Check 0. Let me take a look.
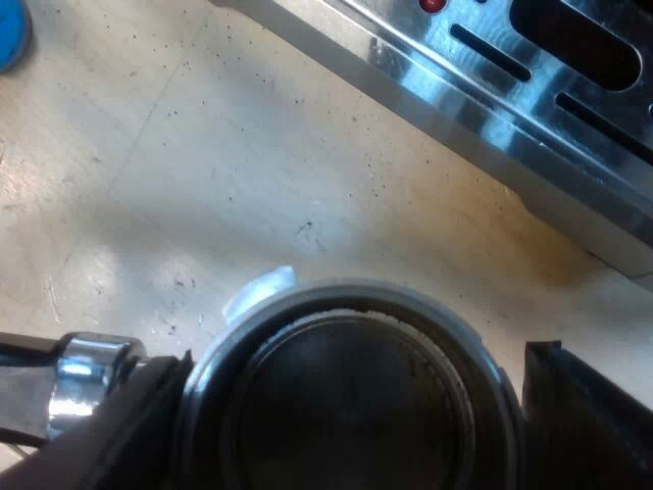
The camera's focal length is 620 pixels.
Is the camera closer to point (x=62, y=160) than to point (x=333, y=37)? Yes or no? No.
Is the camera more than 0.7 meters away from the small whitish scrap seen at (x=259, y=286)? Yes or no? No.
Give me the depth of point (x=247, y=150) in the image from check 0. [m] 0.305 meters.
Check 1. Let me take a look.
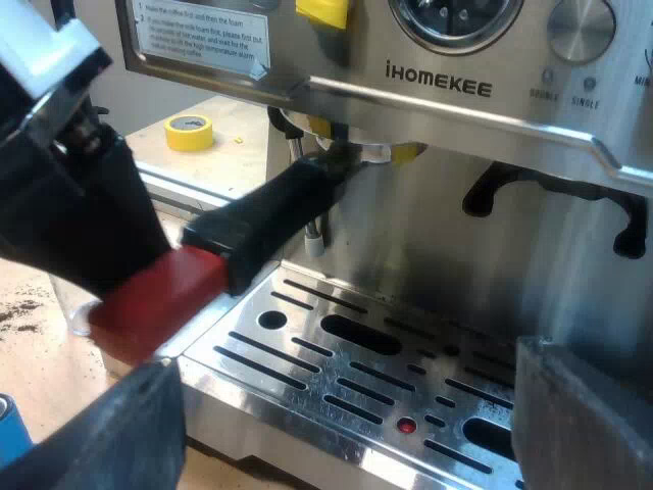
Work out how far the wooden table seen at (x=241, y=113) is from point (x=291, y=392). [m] 0.556 meters.
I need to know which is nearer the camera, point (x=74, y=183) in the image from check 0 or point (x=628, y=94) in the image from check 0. Point (x=628, y=94) in the image from check 0.
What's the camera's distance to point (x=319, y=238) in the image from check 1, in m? 0.424 meters.
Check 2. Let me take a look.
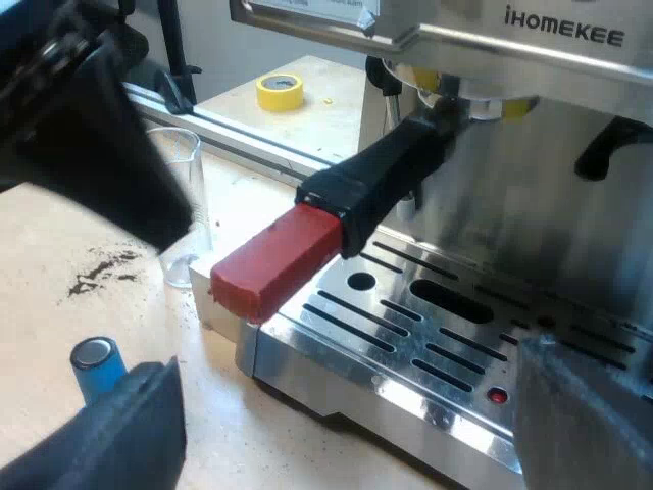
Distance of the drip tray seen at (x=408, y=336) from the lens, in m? 0.363 meters.
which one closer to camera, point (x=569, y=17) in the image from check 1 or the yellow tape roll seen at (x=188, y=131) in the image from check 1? Point (x=569, y=17) in the image from check 1.
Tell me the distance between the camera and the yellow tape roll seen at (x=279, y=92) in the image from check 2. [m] 0.721 meters.
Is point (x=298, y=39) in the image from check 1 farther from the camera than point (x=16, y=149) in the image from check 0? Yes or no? No.
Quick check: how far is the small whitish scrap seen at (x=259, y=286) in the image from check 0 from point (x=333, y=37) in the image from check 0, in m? 0.124 meters.
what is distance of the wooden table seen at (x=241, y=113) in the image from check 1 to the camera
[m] 0.833 meters.
